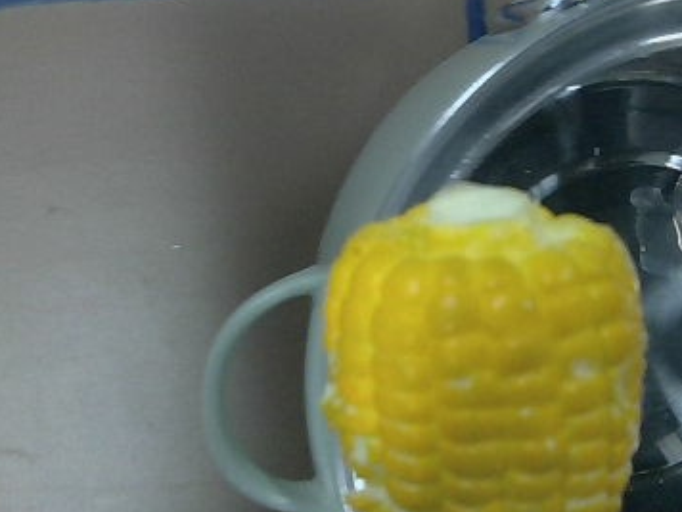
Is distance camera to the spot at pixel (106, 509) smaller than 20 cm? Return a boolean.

False

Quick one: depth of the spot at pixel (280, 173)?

37.4 cm

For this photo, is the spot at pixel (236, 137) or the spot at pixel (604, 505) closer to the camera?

The spot at pixel (604, 505)

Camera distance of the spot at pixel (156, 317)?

38.1 cm

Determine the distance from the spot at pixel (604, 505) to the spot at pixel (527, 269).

3.6 cm

